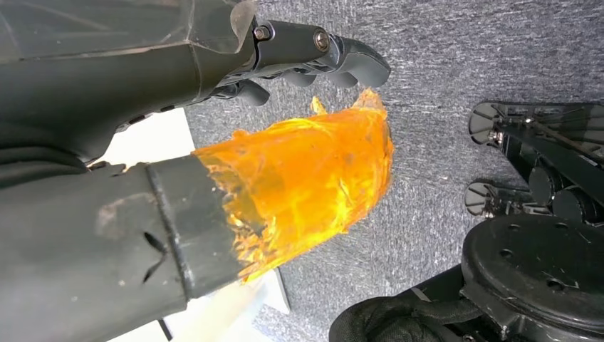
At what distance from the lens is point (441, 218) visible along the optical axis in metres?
0.887

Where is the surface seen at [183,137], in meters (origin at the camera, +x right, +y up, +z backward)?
(-0.597, 0.158, -1.537)

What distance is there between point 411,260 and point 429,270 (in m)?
0.061

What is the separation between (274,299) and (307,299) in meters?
0.294

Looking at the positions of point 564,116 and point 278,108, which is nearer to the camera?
point 564,116

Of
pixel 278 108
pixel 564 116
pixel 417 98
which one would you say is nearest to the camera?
pixel 564 116

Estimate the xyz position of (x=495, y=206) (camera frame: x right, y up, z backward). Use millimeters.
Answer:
(472, -92, -746)

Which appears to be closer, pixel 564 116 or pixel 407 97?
pixel 564 116

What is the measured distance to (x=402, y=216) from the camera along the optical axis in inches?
38.20

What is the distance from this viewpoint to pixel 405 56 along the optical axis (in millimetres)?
752

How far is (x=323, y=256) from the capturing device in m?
1.311

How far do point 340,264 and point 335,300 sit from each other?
250 millimetres

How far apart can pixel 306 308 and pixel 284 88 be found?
115.5 centimetres

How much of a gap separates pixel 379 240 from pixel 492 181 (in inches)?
17.03

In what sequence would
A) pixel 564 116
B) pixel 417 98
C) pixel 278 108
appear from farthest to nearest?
pixel 278 108
pixel 417 98
pixel 564 116

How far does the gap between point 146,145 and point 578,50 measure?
151.8 centimetres

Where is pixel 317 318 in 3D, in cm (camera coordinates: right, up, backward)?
(7.7, -77.8, -158.6)

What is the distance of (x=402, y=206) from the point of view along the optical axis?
95.3 cm

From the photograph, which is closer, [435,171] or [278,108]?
[435,171]

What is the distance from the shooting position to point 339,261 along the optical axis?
126.5 centimetres

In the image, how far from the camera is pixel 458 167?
2.609 ft

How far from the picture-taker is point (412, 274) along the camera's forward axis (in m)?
1.050

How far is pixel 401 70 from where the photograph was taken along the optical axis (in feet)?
2.543
